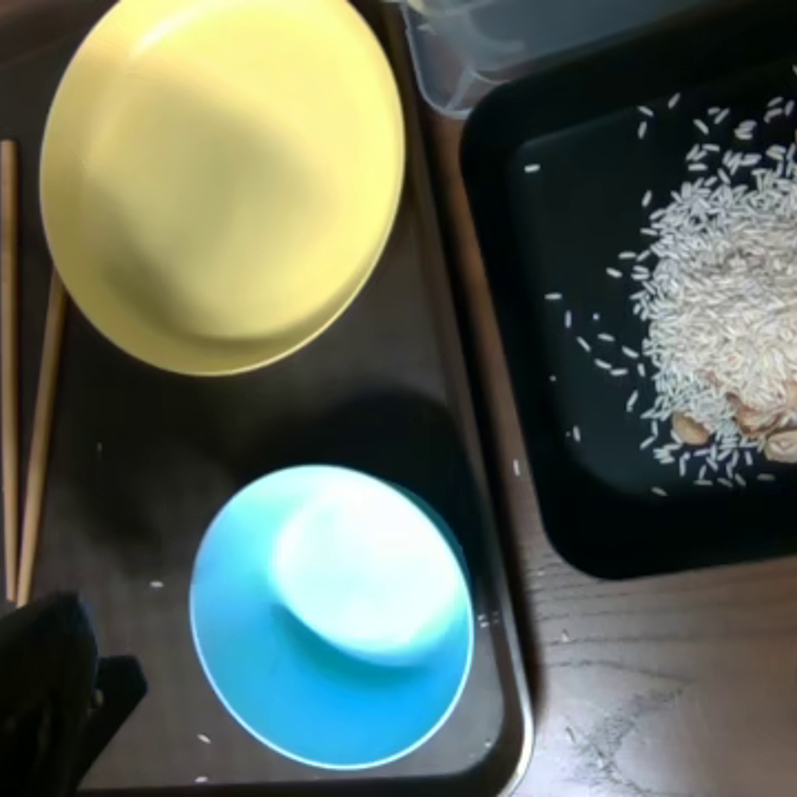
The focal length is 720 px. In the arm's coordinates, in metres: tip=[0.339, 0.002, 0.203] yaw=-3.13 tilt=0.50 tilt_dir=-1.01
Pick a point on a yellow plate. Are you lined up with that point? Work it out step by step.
Yellow plate: pixel (226, 142)
Spot straight below the gripper: (579, 477)
Offset right in the image ≈ -0.164 m
Offset up in the image ≈ 0.151 m
Image right, in the arm's axes = (cos(yaw), sin(yaw)) = (cos(-3.13), sin(-3.13)) = (-1.000, -0.012)
Image up, in the arm's axes = (-sin(yaw), cos(yaw)) = (0.012, -1.000)
Move = offset right * image right + offset up * image up = -0.164 * (-1.000, -0.012) + 0.151 * (0.012, -1.000) = (0.166, -0.149) m
Target = tip + move = (0.339, 0.002) + (0.166, -0.149) = (0.505, -0.147) m
Distance to move = sqrt(0.166^2 + (-0.149)^2) = 0.223 m
Lined up (within 0.02 m)? 0.223 >= 0.02, so no
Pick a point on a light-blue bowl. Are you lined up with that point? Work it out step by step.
Light-blue bowl: pixel (344, 709)
Spot straight below the gripper: (579, 477)
Offset right in the image ≈ -0.096 m
Offset up in the image ≈ -0.102 m
Image right, in the arm's axes = (cos(yaw), sin(yaw)) = (cos(-3.13), sin(-3.13)) = (-1.000, -0.012)
Image up, in the arm's axes = (-sin(yaw), cos(yaw)) = (0.012, -1.000)
Move = offset right * image right + offset up * image up = -0.096 * (-1.000, -0.012) + (-0.102) * (0.012, -1.000) = (0.095, 0.103) m
Target = tip + move = (0.339, 0.002) + (0.095, 0.103) = (0.434, 0.105) m
Distance to move = sqrt(0.095^2 + 0.103^2) = 0.140 m
Lined up (within 0.02 m)? 0.140 >= 0.02, so no
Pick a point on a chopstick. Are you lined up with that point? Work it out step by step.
Chopstick: pixel (9, 145)
Spot straight below the gripper: (579, 477)
Offset right in the image ≈ -0.290 m
Offset up in the image ≈ 0.160 m
Image right, in the arm's axes = (cos(yaw), sin(yaw)) = (cos(-3.13), sin(-3.13)) = (-1.000, -0.012)
Image up, in the arm's axes = (-sin(yaw), cos(yaw)) = (0.012, -1.000)
Move = offset right * image right + offset up * image up = -0.290 * (-1.000, -0.012) + 0.160 * (0.012, -1.000) = (0.292, -0.157) m
Target = tip + move = (0.339, 0.002) + (0.292, -0.157) = (0.631, -0.155) m
Distance to move = sqrt(0.292^2 + (-0.157)^2) = 0.332 m
Lined up (within 0.02 m)? 0.332 >= 0.02, so no
